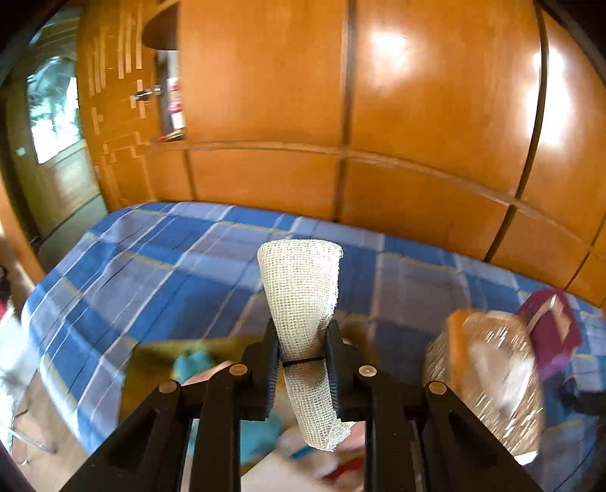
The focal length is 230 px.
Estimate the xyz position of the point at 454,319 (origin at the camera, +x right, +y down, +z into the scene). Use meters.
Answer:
(0.158, 0.057, 0.198)

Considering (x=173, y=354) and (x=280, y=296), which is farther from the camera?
(x=173, y=354)

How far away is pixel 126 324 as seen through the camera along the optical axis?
11.27 inches

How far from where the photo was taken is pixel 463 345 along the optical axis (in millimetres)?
170

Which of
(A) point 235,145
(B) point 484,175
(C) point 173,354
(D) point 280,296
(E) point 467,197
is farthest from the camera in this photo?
(A) point 235,145

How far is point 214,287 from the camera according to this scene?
0.350 m

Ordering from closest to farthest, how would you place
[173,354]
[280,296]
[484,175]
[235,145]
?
1. [280,296]
2. [173,354]
3. [484,175]
4. [235,145]

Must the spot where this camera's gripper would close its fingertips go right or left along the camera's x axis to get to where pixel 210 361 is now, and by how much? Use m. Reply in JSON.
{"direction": "left", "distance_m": 0.103}

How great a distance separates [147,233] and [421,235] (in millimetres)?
629

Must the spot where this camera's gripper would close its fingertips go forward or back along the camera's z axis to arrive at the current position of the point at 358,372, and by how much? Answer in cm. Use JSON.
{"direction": "back", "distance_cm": 5.8}

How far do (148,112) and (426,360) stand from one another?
1379 mm

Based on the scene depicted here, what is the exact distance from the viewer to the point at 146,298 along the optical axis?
32.9cm

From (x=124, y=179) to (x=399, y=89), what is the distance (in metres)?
1.546

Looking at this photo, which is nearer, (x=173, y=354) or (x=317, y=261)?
(x=317, y=261)

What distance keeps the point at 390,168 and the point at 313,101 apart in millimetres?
190

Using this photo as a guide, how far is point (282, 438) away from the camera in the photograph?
16.0cm

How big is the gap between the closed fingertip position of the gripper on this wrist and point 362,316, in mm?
203

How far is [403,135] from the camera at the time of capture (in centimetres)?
33.9

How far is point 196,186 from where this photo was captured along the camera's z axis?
553mm

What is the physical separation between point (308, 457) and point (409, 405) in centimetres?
14.8

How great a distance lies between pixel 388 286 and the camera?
0.351 m

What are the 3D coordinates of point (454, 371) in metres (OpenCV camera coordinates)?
(0.136, 0.096, 0.158)

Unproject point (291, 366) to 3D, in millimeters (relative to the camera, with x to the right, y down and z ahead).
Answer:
(-5, 50, 105)

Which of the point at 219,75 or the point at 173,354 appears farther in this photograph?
the point at 219,75

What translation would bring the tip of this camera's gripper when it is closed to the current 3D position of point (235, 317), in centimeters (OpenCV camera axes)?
(-9.2, 3.9, 18.0)

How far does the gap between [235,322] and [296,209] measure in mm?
302

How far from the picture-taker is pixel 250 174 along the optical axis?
48.6cm
